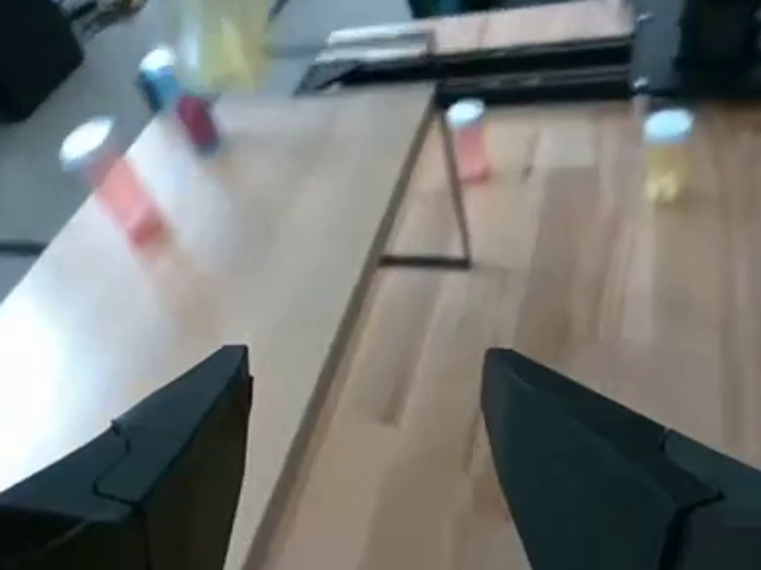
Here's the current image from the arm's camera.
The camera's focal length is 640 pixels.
(1) How far are the tips of the gripper jaws from the pink bottle near (93, 152)?
Options: 11.8 centimeters | 23.8 centimeters
Solution: 23.8 centimeters
(2) how far forward along the approach axis is the small yellow bottle near (667, 125) relative to the finger tips
Options: 31.8 centimeters | 9.7 centimeters | 17.5 centimeters | 57.7 centimeters
Solution: 31.8 centimeters
(3) The small yellow bottle near (667, 125): left or right of the hand?
Options: left | right
Solution: right
